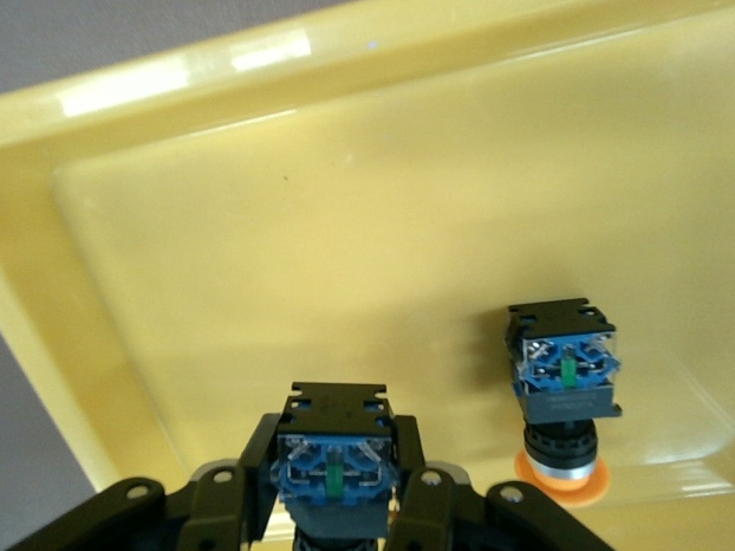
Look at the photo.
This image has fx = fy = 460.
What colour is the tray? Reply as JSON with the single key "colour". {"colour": "yellow"}
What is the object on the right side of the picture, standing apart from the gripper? A push-button switch
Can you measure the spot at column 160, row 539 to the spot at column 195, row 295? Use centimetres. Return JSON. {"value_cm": 11.2}
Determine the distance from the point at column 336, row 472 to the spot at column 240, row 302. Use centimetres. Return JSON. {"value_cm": 9.3}
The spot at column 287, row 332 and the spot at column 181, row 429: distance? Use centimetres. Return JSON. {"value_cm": 8.2}
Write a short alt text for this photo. Robot gripper holding a switch above a tray
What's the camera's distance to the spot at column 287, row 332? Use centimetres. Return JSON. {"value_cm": 20.3}
